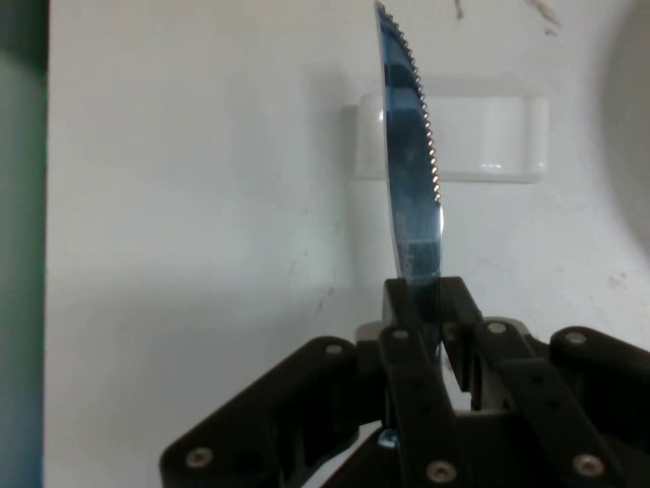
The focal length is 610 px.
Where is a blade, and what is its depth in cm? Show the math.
Location: (413, 188)
Edges: (388, 174), (437, 170)
Apparent size = sqrt((437 - 388)**2 + (174 - 170)**2) = 49 px
Real size ~ 1.5 cm
Depth = focal length * real size / apparent size = 610 * 1.5 / 49 = 18.7 cm
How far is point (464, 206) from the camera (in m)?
0.253
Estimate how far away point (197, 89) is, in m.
0.274
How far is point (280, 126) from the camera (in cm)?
26.7
